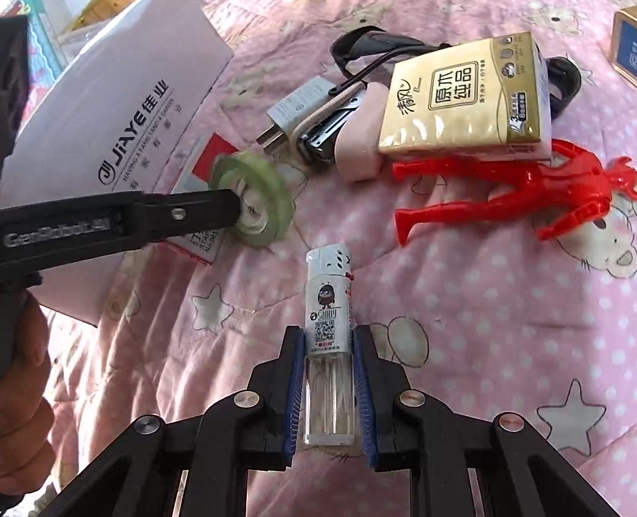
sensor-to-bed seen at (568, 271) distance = 10.0 centimetres.
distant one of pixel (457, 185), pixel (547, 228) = Pixel (457, 185).
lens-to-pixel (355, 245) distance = 14.4 centimetres.
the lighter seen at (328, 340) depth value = 11.6 centimetres.
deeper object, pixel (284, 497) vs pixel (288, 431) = Pixel (284, 497).
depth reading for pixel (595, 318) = 8.8 centimetres.
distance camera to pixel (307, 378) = 11.4 centimetres.
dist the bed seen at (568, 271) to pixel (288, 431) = 11.3 centimetres.
